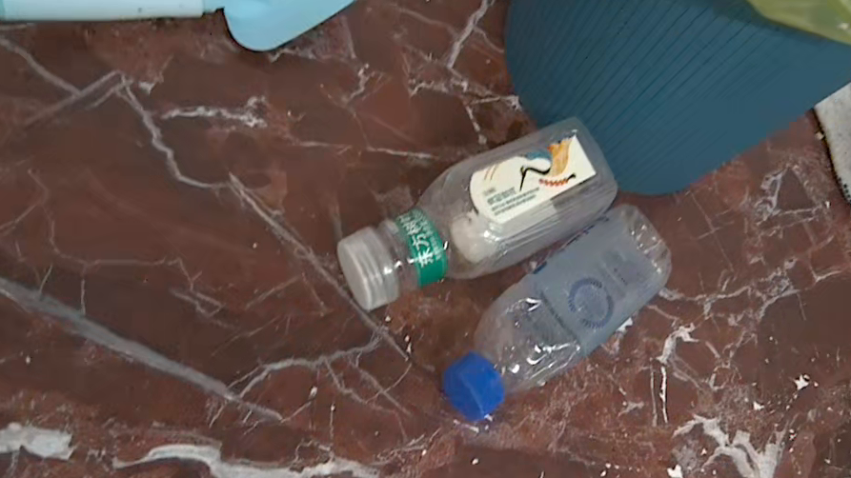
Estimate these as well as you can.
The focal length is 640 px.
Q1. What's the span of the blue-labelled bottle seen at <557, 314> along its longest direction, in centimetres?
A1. 16.1 cm.

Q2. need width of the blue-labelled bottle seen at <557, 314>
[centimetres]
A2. 5.3 cm.

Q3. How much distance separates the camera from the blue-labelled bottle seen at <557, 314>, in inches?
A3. 13.9 in.

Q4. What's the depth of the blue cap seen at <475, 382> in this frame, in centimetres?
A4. 33.6 cm.

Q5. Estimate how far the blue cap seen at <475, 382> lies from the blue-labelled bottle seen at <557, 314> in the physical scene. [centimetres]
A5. 5.8 cm.

